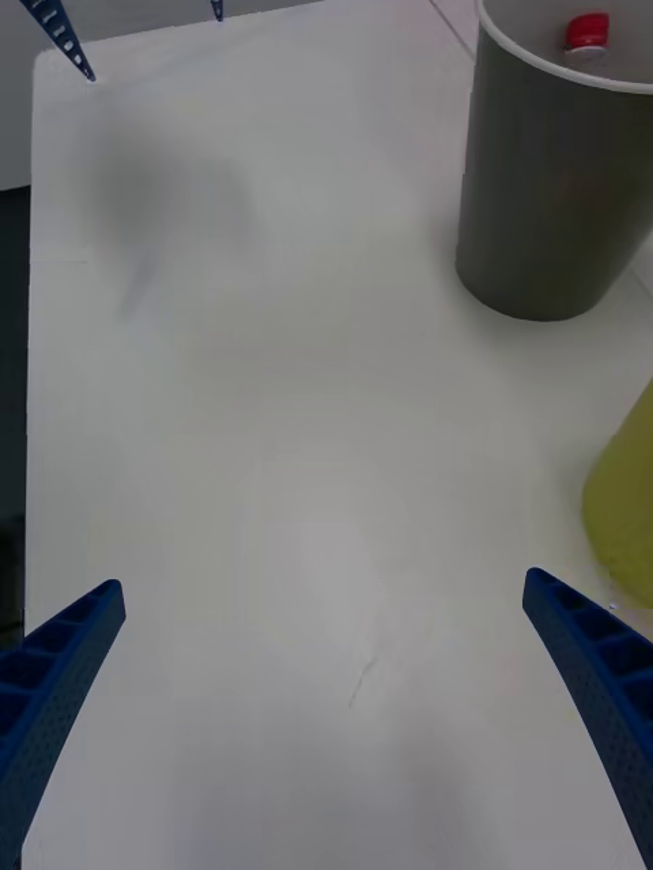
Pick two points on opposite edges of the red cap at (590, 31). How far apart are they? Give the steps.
True size ~ 3.1 cm
Endpoints: (566, 31), (608, 31)
Size in the image = 608 - 566 = 42 px
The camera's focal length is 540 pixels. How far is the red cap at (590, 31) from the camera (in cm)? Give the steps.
Depth = focal length * true size / size in the image = 540 * 3.1 / 42 = 39.9 cm
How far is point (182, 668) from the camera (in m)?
0.371
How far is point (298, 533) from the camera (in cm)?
41.9
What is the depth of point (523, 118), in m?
0.348
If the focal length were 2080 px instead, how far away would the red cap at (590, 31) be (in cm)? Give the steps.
Depth = focal length * true size / size in the image = 2080 * 3.1 / 42 = 153.5 cm
